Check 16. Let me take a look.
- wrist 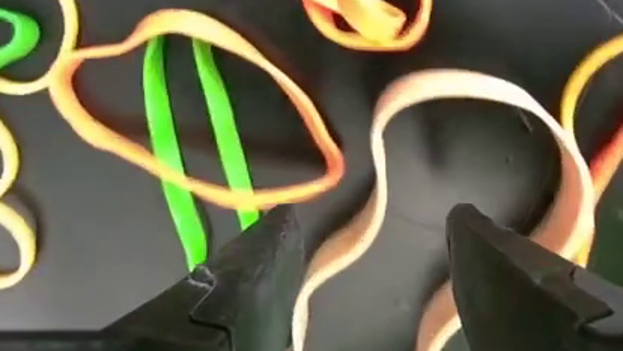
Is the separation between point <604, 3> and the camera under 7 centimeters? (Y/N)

N

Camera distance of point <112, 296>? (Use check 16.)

around 15 centimeters

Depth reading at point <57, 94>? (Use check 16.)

around 12 centimeters

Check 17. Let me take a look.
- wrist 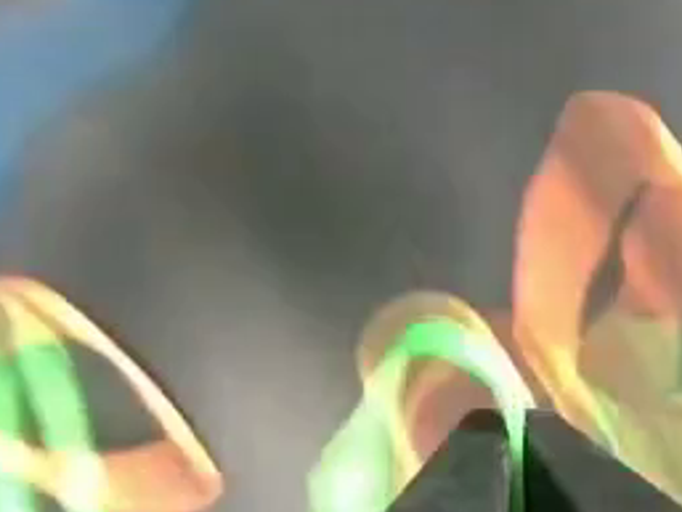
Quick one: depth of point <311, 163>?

around 22 centimeters

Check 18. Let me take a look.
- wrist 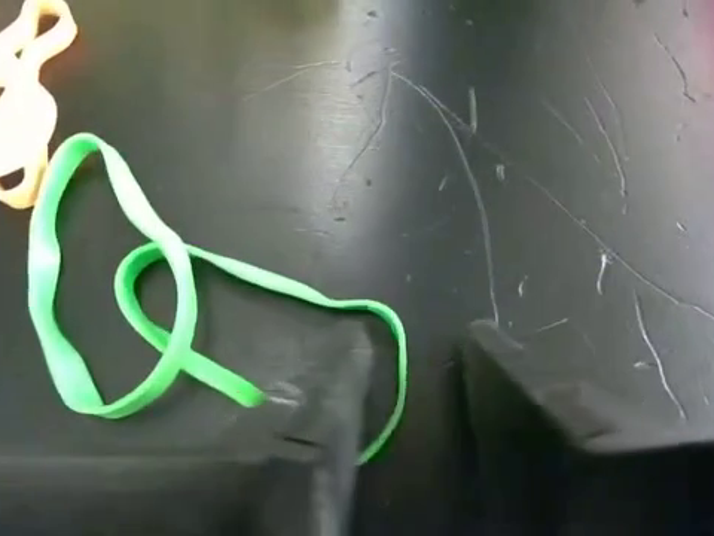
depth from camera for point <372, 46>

around 12 centimeters

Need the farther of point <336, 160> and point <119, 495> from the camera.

point <336, 160>

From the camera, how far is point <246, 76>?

around 12 centimeters

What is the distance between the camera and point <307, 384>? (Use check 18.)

around 7 centimeters

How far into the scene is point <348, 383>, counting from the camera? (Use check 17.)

around 22 centimeters

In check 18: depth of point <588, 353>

around 9 centimeters

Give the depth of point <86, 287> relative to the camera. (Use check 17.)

around 21 centimeters

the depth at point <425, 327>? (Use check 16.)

around 14 centimeters

